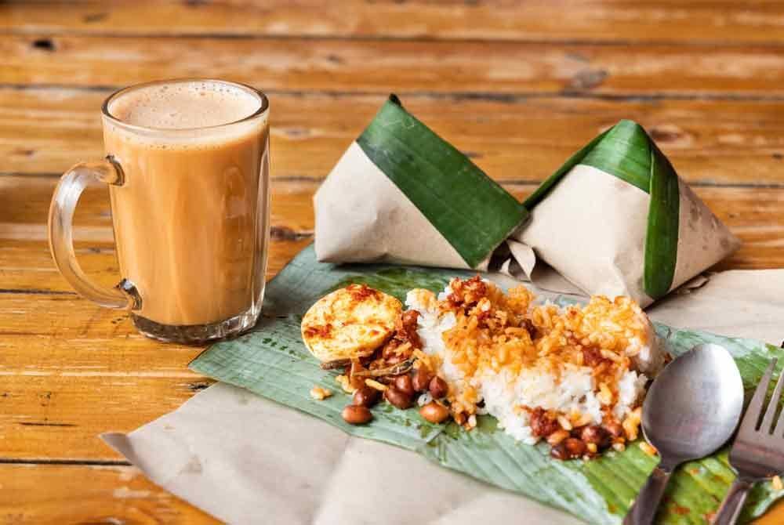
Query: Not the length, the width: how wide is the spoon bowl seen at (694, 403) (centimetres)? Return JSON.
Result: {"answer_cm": 4.0}
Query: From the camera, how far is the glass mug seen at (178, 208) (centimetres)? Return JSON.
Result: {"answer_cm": 68.6}
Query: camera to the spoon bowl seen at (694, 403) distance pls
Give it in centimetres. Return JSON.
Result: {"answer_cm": 65.0}
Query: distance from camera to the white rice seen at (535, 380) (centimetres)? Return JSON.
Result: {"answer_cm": 64.3}
